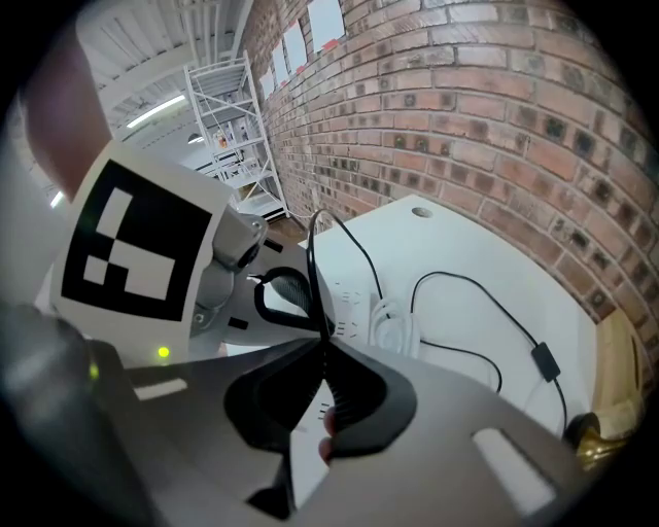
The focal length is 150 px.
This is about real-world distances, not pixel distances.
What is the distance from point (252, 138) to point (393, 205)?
81.52 inches

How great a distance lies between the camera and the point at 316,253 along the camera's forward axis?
0.306 meters

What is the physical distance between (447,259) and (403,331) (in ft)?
0.667

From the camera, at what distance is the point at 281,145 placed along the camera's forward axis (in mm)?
1152

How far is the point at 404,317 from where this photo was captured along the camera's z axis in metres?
0.148

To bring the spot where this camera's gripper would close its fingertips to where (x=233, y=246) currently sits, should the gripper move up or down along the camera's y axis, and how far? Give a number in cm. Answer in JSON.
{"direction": "up", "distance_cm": 6.1}

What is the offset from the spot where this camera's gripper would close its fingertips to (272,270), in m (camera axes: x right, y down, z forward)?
(-0.035, -0.047, 0.007)

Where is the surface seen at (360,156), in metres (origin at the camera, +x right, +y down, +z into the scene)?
(0.134, -0.431, 0.563)

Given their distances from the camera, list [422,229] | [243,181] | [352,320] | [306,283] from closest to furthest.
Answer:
[306,283] → [352,320] → [422,229] → [243,181]

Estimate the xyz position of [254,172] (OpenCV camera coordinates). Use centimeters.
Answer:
(-87.6, -106.4, 160.5)

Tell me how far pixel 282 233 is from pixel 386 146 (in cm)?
152.8

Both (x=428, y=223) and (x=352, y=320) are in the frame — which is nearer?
(x=352, y=320)

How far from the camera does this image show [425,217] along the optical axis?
354 millimetres

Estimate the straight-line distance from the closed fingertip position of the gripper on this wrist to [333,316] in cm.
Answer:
4.7

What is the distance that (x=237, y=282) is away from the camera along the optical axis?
9.6 cm

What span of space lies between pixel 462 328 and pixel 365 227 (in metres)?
0.271

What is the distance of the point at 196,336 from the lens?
7.2cm

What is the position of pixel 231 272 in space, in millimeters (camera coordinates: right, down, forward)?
(-56, 6, 82)

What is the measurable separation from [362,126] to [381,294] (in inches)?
23.91

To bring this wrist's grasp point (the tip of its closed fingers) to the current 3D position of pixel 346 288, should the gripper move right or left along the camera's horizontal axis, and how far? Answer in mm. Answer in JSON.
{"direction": "right", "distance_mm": 31}

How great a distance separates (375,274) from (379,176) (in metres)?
0.471

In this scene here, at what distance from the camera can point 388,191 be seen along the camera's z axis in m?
0.541

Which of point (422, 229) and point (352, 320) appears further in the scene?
point (422, 229)

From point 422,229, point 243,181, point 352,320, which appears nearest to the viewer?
point 352,320

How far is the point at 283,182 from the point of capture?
62.28 inches

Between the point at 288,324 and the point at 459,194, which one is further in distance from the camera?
the point at 459,194

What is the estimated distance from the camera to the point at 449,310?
0.614 feet
